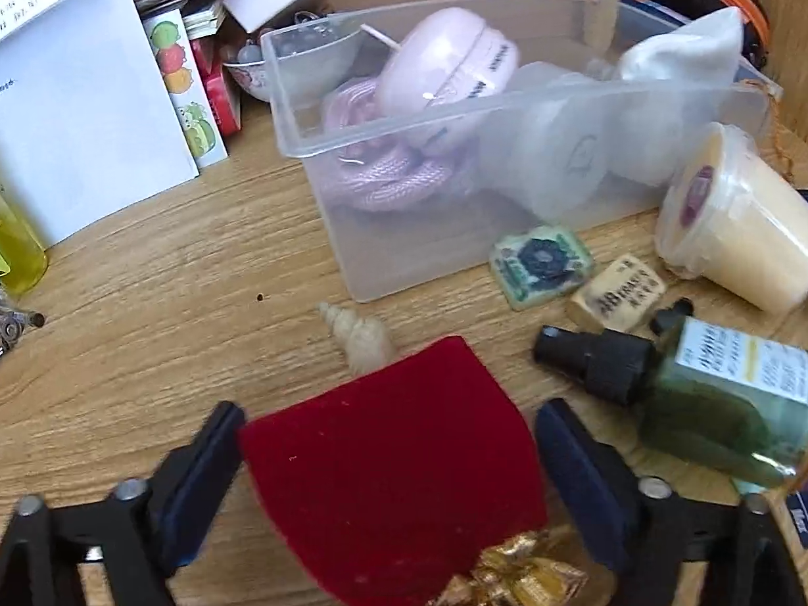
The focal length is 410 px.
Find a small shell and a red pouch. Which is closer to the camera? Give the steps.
Small shell: pixel (357, 332), depth: about 14.6 cm
Red pouch: pixel (392, 464), depth: about 9.3 cm
Depths: 9.3 < 14.6
Closer: red pouch
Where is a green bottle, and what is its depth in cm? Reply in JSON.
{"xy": [720, 398], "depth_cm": 7.6}
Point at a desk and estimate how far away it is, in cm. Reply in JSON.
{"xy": [141, 280], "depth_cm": 17.9}
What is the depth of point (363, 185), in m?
0.11
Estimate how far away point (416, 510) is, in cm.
8.7
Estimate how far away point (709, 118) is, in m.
0.13
